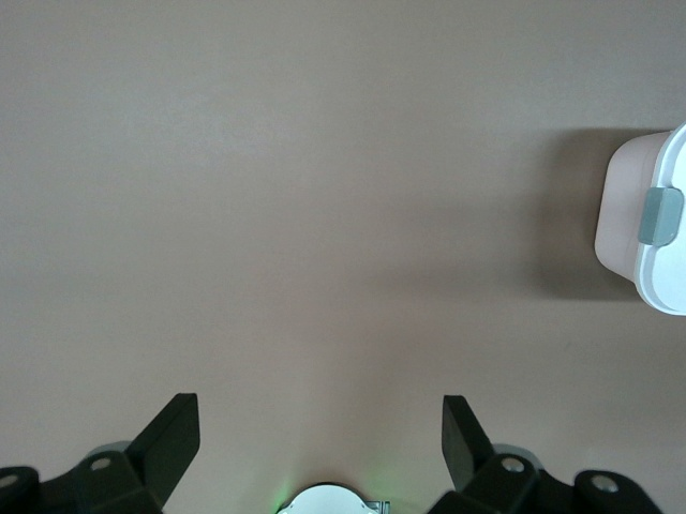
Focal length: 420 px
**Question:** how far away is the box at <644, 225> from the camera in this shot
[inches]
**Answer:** 18.6 in, roughly.

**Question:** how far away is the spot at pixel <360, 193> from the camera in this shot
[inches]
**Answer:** 23.9 in, roughly.

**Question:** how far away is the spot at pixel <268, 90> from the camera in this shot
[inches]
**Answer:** 22.5 in, roughly.

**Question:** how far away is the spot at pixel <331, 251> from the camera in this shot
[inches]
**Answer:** 24.7 in, roughly.

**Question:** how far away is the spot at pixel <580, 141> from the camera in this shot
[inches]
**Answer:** 23.3 in, roughly.

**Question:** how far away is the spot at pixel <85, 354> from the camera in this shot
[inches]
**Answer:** 26.1 in, roughly.

